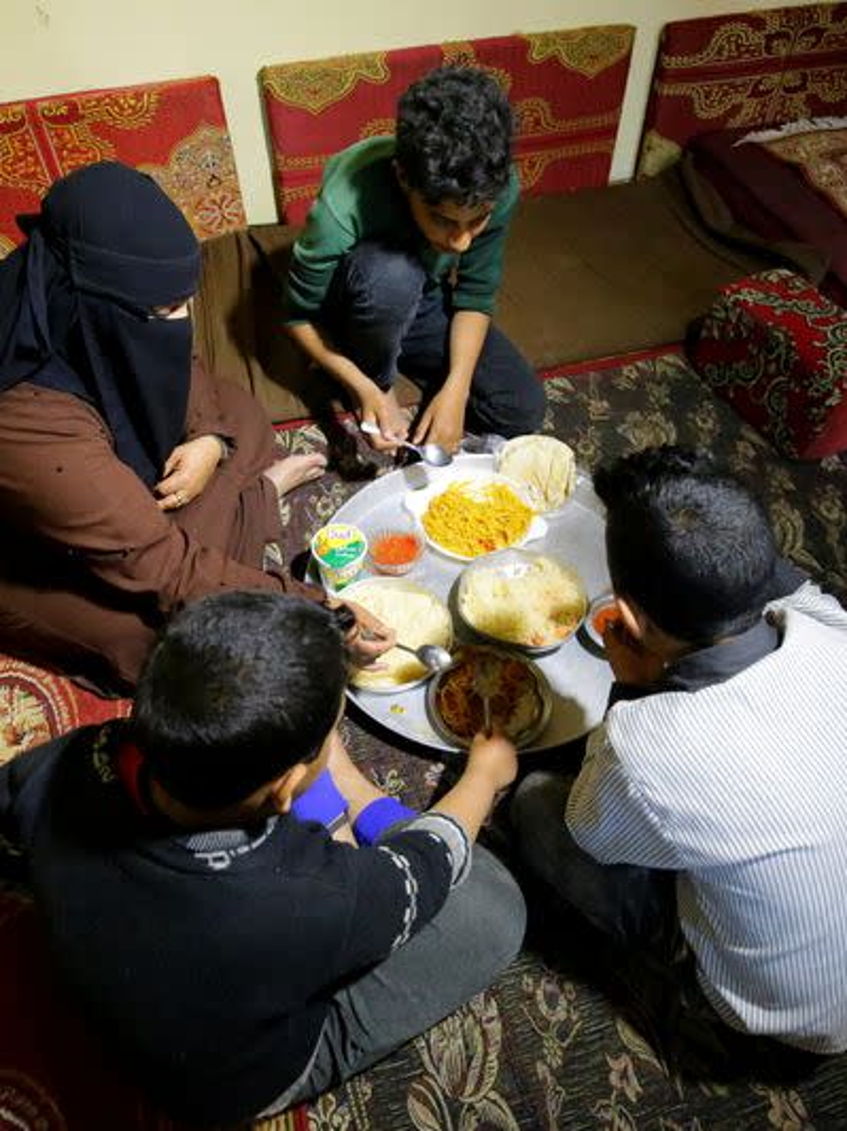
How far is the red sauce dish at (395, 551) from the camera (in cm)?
186.2
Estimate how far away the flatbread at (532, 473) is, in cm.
200.8
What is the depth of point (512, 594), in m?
1.74
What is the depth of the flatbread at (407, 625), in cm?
176.1
